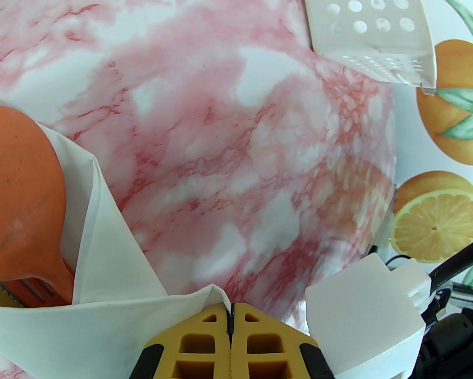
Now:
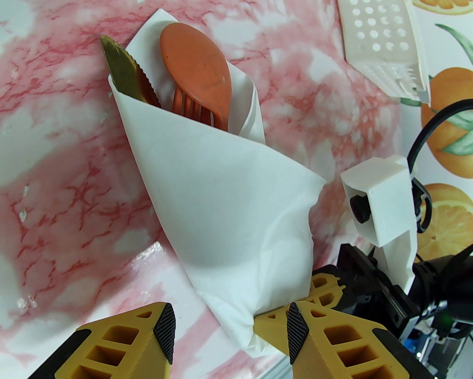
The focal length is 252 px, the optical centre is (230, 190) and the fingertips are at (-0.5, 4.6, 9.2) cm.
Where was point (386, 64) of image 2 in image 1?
[378, 54]
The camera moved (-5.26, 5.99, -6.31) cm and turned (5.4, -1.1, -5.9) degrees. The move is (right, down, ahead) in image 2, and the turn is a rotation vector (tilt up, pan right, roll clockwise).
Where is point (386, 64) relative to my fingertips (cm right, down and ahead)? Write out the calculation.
In image 1: (378, 54)
Lens distortion: too large to triangulate
Depth ≈ 17.5 cm
Right of the camera ≈ 14.8 cm
Down from the camera ≈ -11.9 cm
Offset = (right, down, depth) - fingertips = (14.8, -11.9, 17.5) - (-0.5, 4.6, 9.2) = (15.3, -16.5, 8.3) cm
Would closing now pinch that exact spot? no
